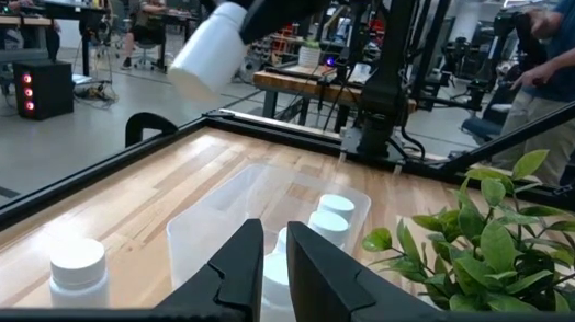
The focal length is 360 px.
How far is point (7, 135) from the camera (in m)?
2.864
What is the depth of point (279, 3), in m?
0.266
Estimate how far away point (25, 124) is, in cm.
311.8
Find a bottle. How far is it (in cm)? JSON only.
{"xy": [79, 283], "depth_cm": 24.1}
